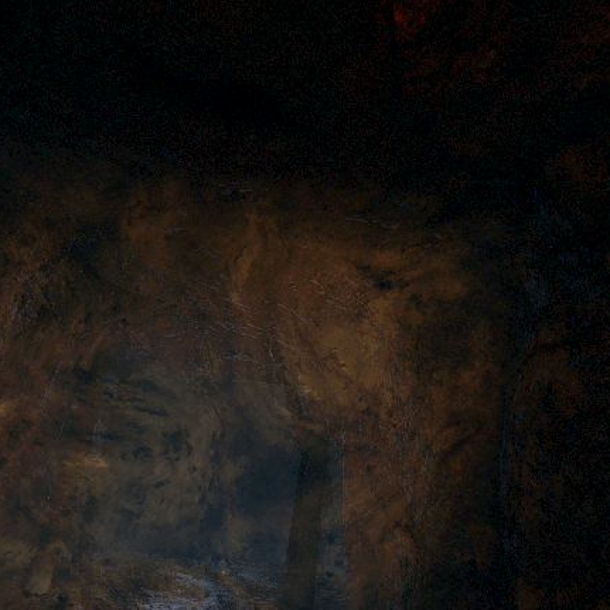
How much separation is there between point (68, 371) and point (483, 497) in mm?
6471

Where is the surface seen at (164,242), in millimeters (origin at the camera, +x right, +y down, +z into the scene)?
(-1734, -755, 5603)

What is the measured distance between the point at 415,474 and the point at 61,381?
5.69 meters

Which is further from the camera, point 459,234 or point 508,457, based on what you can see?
point 459,234

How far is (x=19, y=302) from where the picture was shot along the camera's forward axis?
5462mm

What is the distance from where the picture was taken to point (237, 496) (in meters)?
12.3

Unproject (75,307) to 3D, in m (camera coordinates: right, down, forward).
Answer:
(-3.38, 0.05, 6.57)

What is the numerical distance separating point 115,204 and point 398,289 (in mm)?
3484

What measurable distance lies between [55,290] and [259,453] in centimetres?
819

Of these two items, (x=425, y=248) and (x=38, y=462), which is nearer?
(x=425, y=248)

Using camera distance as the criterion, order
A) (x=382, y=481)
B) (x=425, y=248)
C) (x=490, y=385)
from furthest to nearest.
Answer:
1. (x=382, y=481)
2. (x=425, y=248)
3. (x=490, y=385)

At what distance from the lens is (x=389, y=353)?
21.5ft

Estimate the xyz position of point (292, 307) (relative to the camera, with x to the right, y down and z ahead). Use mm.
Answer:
(-199, 60, 6884)

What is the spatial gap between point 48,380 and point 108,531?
22.4ft

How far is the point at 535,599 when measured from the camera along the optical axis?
3.05 m

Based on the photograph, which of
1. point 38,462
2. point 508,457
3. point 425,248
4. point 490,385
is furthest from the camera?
point 38,462

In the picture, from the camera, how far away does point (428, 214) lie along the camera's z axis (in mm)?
4371

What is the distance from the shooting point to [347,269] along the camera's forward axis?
18.5 feet

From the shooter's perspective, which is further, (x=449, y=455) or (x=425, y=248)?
(x=425, y=248)

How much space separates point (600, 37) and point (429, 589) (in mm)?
4483

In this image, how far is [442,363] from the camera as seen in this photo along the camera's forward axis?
5.19 metres

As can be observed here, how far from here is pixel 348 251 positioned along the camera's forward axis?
5191 mm

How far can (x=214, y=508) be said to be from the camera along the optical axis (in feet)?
39.1
